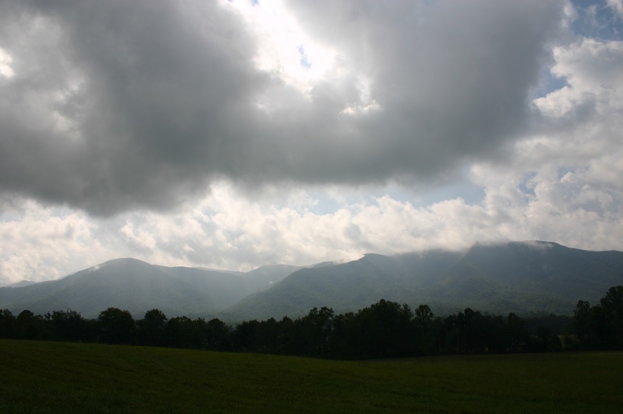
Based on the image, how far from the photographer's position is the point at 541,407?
28.6m

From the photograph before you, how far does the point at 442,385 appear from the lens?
37.3 m

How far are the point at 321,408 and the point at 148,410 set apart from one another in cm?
1168

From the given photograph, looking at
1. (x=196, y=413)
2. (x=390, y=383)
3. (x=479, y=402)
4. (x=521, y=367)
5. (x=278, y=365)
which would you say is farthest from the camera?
(x=521, y=367)

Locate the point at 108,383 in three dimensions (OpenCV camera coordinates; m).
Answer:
(-17.00, 14.80, 29.02)

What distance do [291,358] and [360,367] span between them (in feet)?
58.6

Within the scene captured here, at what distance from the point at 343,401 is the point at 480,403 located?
11.6 metres

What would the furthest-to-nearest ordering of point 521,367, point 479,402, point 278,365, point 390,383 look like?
point 521,367 → point 278,365 → point 390,383 → point 479,402

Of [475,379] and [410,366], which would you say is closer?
[475,379]

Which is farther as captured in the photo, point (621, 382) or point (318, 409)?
point (621, 382)

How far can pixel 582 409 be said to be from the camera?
28125 millimetres

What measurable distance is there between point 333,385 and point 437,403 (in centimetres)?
1150

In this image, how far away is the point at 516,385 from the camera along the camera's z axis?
38.8 metres

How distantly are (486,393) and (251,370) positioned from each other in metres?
25.8

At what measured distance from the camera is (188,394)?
27.1 metres

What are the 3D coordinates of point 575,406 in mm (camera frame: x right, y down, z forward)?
(22284, 16794, 29266)

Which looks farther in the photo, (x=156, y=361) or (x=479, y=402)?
(x=156, y=361)

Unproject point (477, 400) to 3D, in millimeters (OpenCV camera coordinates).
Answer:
(14640, 17085, 30625)

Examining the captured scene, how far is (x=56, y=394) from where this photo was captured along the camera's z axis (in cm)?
2384

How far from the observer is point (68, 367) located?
35.1 metres

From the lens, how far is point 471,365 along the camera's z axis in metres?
66.9

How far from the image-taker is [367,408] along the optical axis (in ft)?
84.8

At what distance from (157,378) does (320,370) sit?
71.3 feet
